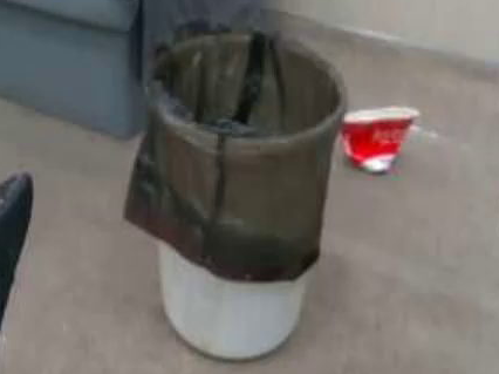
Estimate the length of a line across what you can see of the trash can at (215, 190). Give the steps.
Actual size: about 21.8 cm
Edges: (133, 177), (322, 209)
Size in pixels = sqrt((322 - 133)^2 + (209 - 177)^2) = 192 px
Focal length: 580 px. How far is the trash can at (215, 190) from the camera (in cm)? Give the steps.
Distance from the camera = focal length * actual size / size in pixels = 580 * 21.8 / 192 = 65.9 cm
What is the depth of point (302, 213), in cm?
64.1
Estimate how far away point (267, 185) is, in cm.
60.2
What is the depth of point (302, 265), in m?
0.68
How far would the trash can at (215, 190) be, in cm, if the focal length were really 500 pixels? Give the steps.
Distance from the camera = focal length * actual size / size in pixels = 500 * 21.8 / 192 = 56.8 cm
